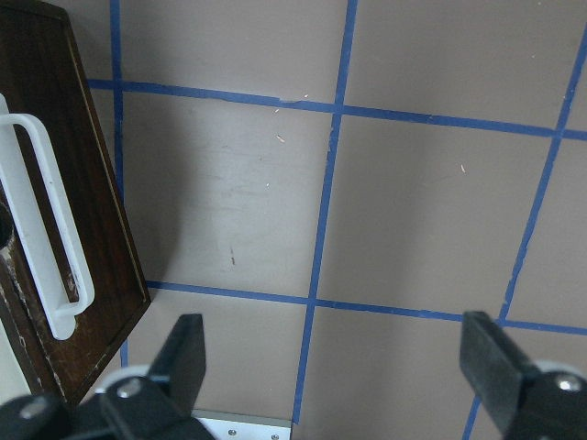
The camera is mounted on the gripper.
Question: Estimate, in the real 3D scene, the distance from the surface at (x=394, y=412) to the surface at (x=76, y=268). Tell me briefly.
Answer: Around 451 mm, point to point.

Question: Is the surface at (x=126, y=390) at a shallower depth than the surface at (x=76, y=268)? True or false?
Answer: True

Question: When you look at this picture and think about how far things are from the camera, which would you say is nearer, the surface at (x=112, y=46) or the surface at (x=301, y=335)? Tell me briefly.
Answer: The surface at (x=112, y=46) is in front.

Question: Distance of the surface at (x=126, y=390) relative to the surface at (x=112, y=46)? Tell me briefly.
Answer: I'd say 439 mm.

